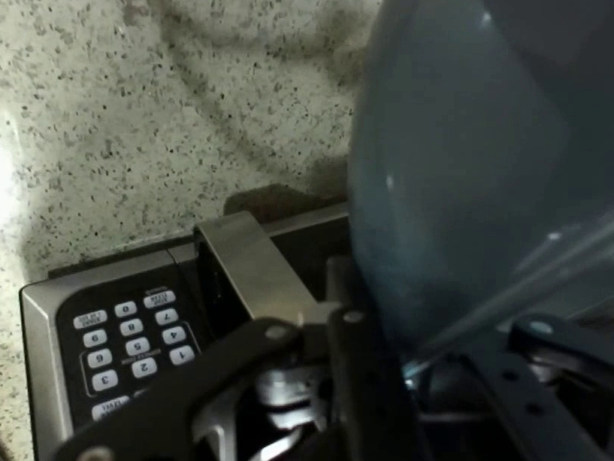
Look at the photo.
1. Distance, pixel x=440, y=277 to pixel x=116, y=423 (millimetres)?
72 millimetres
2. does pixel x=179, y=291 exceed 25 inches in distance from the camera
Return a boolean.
false
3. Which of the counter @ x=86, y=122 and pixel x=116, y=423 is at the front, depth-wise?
pixel x=116, y=423
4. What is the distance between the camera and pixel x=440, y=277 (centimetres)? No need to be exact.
12 centimetres
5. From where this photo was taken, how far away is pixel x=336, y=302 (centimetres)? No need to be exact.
14 centimetres
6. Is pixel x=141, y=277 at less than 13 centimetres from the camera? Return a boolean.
false
